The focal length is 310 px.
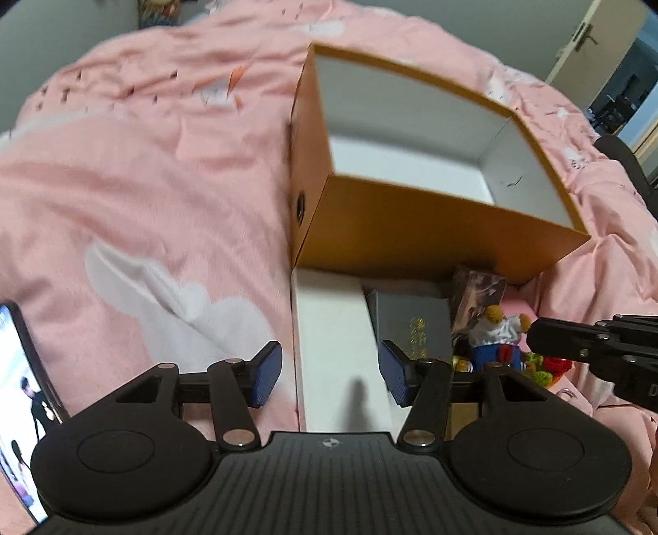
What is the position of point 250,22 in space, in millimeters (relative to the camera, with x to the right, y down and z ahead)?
(-164, -518, 455)

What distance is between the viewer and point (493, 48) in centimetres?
136.0

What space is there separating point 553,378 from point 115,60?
0.691 metres

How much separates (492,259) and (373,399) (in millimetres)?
175

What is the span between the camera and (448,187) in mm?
375

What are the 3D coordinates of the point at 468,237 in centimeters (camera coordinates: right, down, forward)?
(11.0, -2.9, 22.6)

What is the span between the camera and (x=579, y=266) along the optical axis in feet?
0.973

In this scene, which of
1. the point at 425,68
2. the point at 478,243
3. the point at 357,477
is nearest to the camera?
the point at 357,477

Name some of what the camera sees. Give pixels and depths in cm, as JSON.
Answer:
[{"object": "grey box", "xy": [411, 317], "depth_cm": 24.2}, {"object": "long white box", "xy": [333, 329], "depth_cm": 21.8}, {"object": "plush toy", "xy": [498, 341], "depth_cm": 22.5}]

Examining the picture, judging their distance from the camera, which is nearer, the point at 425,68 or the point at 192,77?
the point at 192,77

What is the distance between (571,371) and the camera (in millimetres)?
245

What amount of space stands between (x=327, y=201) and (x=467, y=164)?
335mm

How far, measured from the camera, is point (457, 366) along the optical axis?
23.4 centimetres

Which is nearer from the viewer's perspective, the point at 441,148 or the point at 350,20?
the point at 441,148

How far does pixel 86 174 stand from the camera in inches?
6.06

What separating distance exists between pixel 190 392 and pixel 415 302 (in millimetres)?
200

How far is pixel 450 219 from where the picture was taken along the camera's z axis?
0.204 meters

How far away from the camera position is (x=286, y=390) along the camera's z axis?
183mm
